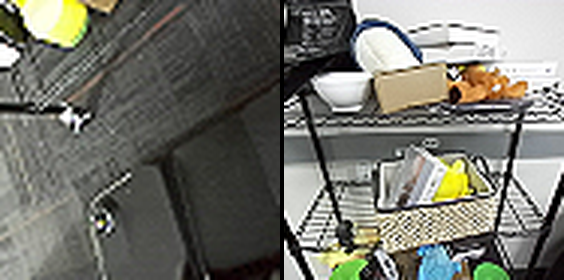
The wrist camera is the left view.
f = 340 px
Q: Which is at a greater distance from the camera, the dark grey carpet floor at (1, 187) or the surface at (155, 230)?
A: That's the dark grey carpet floor at (1, 187).
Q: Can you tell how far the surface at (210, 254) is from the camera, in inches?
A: It's about 22.9 inches away.
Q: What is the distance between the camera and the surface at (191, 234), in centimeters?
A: 61.3 centimeters.
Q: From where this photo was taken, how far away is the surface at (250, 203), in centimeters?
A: I'd estimate 54.2 centimeters.
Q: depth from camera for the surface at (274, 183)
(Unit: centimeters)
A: I'd estimate 48.5 centimeters.
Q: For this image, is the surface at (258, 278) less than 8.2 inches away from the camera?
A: No
